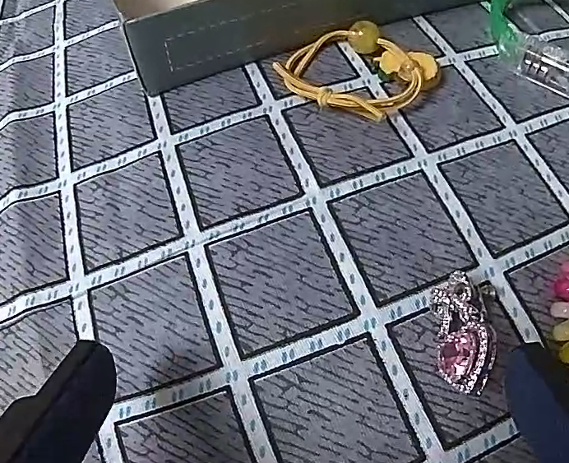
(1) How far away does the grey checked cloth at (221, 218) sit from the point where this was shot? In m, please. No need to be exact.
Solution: ~0.16 metres
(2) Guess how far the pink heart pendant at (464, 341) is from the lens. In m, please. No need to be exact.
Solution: ~0.12 metres
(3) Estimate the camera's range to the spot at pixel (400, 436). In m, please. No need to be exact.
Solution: ~0.12 metres
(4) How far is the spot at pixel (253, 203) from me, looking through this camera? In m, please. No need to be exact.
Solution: ~0.16 metres
